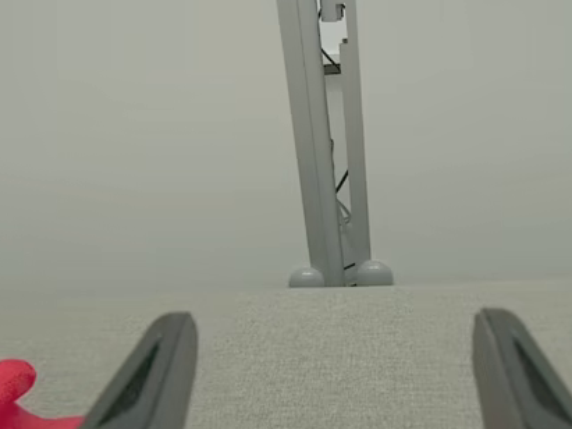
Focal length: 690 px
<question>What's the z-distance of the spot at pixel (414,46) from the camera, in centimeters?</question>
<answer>64.1 centimeters.</answer>
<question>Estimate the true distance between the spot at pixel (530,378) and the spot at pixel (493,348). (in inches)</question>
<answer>0.3 inches.</answer>
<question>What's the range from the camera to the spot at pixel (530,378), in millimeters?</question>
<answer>89 millimeters.</answer>
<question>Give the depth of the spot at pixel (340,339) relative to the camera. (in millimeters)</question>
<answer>363 millimeters.</answer>
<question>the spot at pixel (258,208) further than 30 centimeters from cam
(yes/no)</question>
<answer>Yes.</answer>
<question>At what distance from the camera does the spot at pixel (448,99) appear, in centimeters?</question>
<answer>65.3 centimeters.</answer>
